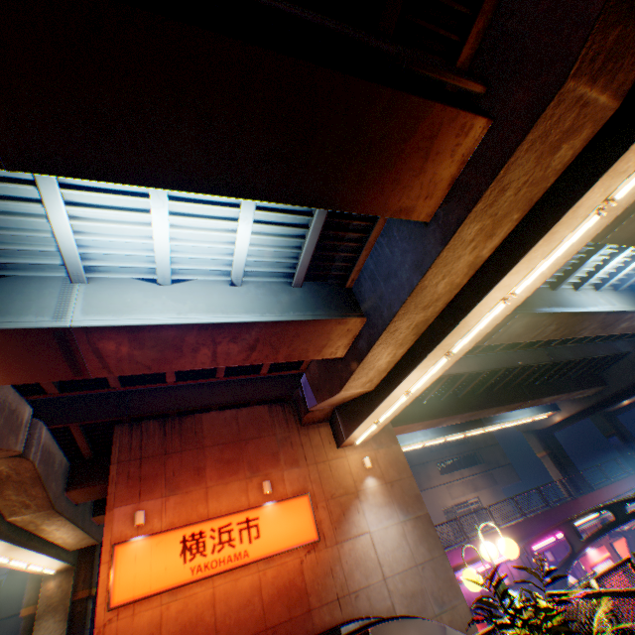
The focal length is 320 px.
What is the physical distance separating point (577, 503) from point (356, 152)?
28.1 meters

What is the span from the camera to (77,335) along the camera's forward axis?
6.82 metres

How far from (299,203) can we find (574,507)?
90.9 ft

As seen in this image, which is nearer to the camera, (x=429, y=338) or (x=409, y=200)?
(x=409, y=200)

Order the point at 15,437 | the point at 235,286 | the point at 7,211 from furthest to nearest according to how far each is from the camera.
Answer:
the point at 15,437
the point at 235,286
the point at 7,211

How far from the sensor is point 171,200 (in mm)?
6633

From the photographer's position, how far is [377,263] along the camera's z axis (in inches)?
345

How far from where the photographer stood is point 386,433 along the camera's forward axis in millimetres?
15844

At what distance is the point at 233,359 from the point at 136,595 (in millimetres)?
7774

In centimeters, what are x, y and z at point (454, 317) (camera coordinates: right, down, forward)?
(354, 1, 819)

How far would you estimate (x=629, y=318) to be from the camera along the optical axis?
1644 centimetres

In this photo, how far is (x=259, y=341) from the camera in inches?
348

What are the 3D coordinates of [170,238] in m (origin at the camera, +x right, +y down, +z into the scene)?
(-3.44, -1.84, 7.42)

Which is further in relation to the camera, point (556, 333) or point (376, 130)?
point (556, 333)

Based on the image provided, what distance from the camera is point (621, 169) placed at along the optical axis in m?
5.31

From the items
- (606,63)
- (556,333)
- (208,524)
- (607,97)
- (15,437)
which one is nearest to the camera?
(606,63)

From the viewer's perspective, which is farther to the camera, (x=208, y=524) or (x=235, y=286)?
(x=208, y=524)

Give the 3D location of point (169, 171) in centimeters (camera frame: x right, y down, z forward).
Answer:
(-222, -219, 476)

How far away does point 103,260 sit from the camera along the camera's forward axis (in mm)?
7375

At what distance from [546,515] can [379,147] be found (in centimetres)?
2541

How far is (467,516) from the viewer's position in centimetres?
4219

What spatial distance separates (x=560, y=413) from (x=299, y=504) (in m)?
34.4

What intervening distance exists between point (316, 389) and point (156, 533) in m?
7.23
